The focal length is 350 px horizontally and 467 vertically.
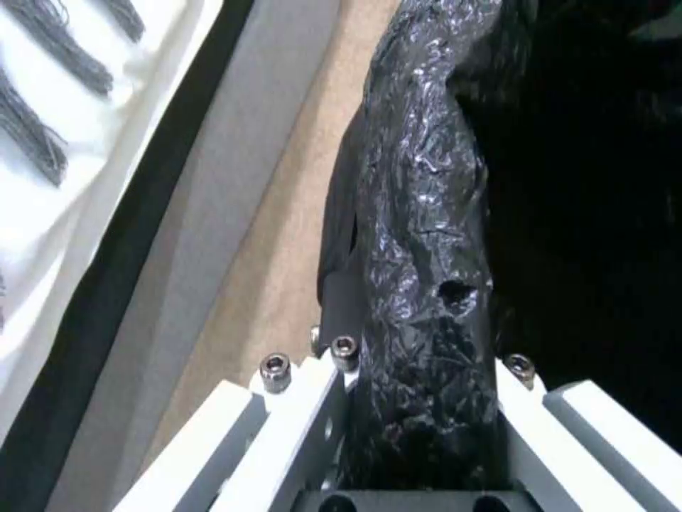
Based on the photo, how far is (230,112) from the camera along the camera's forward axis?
0.527 metres

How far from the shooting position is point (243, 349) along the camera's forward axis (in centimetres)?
53.4

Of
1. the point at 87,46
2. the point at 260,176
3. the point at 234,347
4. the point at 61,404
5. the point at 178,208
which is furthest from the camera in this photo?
the point at 260,176

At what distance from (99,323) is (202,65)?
0.902ft

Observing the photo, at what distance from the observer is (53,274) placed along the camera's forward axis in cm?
27.2

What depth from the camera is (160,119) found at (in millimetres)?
366

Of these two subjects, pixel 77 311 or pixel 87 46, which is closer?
pixel 87 46

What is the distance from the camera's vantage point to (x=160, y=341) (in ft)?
1.629

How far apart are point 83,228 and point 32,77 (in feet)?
0.308

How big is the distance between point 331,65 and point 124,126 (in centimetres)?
50.0

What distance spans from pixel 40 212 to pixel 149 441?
35.1 cm

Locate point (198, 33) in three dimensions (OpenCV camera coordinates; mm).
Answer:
(-161, -188, 384)

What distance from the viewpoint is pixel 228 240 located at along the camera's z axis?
0.577 m

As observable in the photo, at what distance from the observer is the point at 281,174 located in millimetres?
652

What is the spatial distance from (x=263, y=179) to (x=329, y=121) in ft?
0.510

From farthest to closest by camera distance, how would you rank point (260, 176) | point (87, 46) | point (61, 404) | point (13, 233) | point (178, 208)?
point (260, 176) → point (178, 208) → point (61, 404) → point (87, 46) → point (13, 233)

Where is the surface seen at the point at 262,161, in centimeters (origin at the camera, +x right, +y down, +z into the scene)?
(-14.4, -13.2, 61.8)

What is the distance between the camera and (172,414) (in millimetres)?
525

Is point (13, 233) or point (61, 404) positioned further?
point (61, 404)

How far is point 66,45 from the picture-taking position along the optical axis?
260 millimetres

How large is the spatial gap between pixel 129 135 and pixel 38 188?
0.308ft

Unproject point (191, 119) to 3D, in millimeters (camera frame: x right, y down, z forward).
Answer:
(-198, -137, 451)

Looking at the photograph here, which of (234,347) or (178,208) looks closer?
(178,208)
